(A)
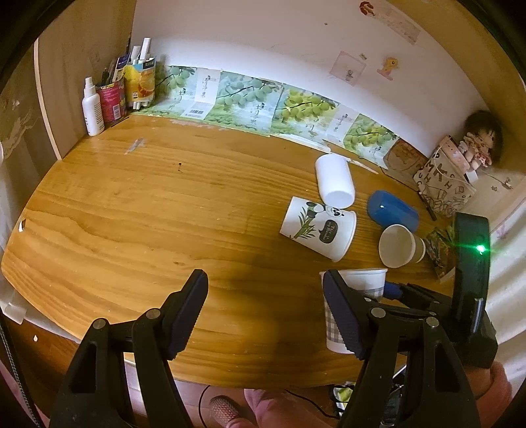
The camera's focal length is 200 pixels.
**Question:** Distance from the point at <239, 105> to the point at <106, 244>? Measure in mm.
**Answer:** approx. 430 millimeters

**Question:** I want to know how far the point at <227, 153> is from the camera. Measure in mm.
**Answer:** approx. 343 millimeters

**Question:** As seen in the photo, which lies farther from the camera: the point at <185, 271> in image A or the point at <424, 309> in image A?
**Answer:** the point at <185, 271> in image A

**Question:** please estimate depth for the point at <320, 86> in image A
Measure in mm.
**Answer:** approx. 392 millimeters

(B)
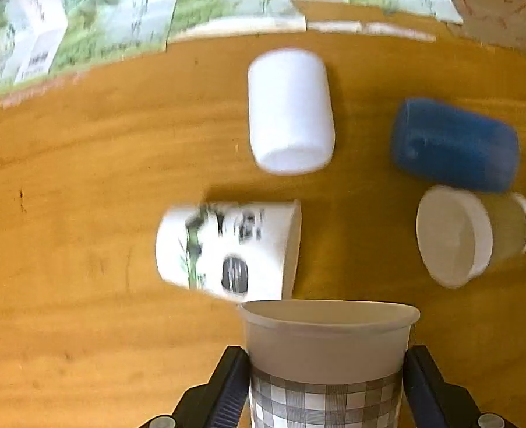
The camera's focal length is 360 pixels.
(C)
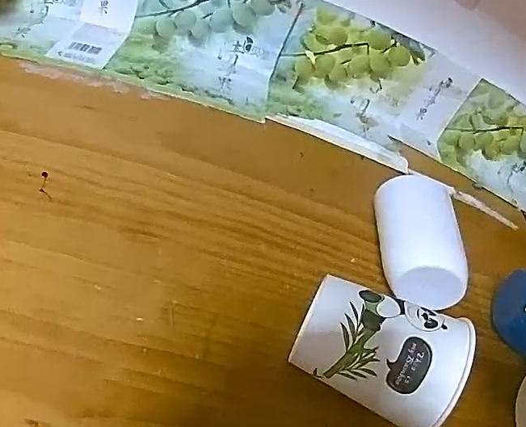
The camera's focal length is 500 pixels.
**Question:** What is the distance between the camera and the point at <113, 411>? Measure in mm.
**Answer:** approx. 208 millimeters

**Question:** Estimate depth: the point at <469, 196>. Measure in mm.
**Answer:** approx. 506 millimeters

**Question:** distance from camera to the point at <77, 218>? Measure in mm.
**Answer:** approx. 285 millimeters

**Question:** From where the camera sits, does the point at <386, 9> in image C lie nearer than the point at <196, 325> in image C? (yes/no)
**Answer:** no

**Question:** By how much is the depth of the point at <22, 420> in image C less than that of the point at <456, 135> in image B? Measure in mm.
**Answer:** 55 millimeters

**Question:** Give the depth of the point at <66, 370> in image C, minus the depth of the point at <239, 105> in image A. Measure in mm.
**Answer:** -236 millimeters

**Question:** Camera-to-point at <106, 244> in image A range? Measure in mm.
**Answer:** approx. 195 millimeters

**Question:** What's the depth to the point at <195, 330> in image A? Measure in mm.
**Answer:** approx. 177 millimeters

